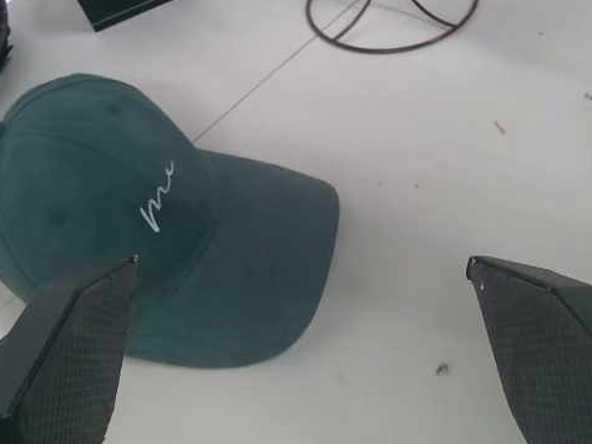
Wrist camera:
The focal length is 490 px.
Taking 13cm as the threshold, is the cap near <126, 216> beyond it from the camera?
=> Yes
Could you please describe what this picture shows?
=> A dark green cap with white cursive lettering lies on a marked white surface between two dark gripper fingers, with a black object and part of a dark round wire frame at the top edge.
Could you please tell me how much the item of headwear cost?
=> The photo can't show its price.
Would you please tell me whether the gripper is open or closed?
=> It is open.
